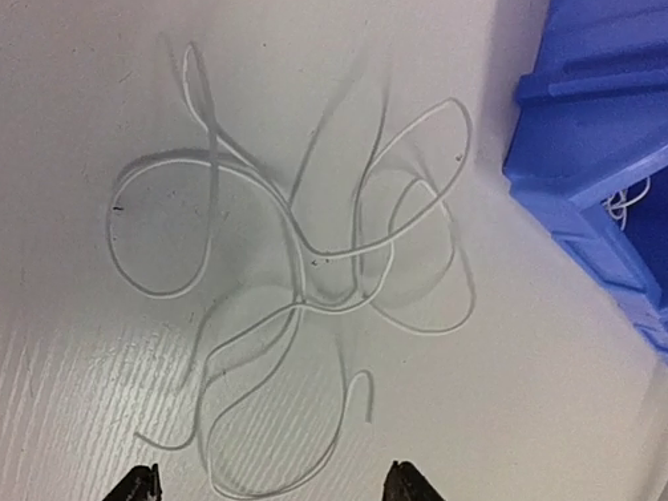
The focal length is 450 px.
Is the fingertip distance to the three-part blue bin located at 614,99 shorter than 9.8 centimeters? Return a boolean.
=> False
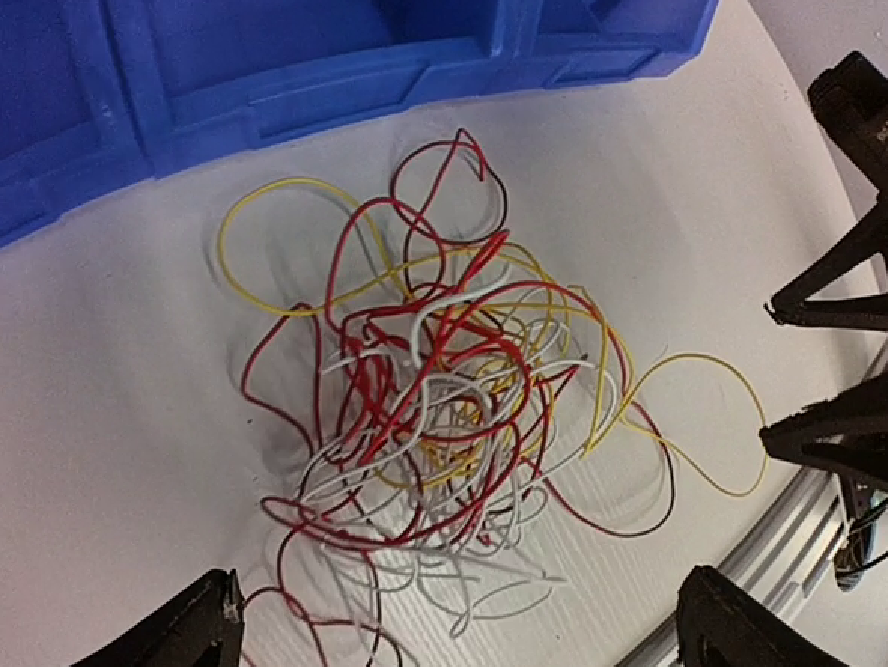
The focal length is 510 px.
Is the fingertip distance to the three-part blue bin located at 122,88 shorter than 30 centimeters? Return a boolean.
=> True
